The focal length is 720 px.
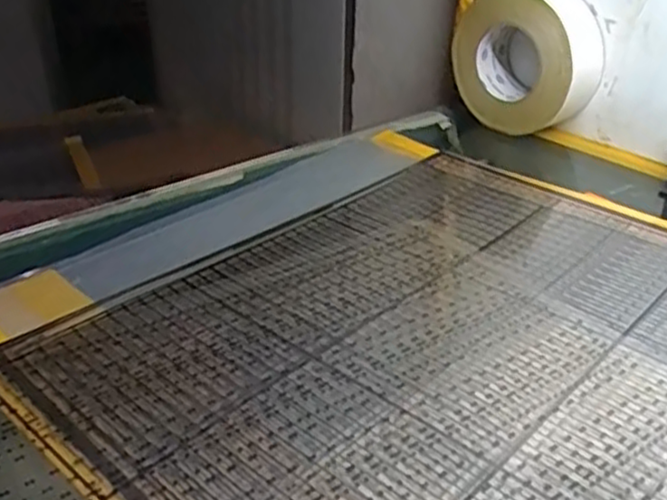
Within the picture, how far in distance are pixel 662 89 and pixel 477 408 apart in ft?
1.43

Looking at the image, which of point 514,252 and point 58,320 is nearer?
point 58,320

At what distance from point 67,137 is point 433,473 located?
1129 millimetres

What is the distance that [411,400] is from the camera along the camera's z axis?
38.1 centimetres

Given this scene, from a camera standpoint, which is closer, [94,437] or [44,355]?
[94,437]

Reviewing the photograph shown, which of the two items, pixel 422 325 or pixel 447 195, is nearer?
pixel 422 325

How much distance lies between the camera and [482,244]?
536 mm

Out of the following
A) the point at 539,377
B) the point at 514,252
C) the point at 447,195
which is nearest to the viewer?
the point at 539,377

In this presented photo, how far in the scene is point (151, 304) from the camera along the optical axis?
46.1cm

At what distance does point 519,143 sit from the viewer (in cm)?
79.2

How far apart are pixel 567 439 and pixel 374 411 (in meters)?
0.10

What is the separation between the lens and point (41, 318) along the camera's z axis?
0.45 meters

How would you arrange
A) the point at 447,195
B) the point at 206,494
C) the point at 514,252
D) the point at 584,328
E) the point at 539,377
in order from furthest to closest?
the point at 447,195
the point at 514,252
the point at 584,328
the point at 539,377
the point at 206,494

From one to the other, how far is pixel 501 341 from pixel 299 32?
918 mm

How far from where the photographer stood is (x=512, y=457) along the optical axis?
1.133ft

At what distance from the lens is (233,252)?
51.9cm

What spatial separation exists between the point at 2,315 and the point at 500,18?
20.86 inches

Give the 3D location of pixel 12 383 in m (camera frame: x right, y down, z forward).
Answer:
(-0.174, 0.072, 0.395)

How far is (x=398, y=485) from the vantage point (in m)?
0.33

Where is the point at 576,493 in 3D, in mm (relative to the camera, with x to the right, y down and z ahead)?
(111, 111, 327)

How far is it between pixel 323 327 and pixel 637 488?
19.2cm

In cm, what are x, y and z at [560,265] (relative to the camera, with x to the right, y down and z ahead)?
(16.3, 1.1, 51.1)

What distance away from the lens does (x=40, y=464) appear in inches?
13.61
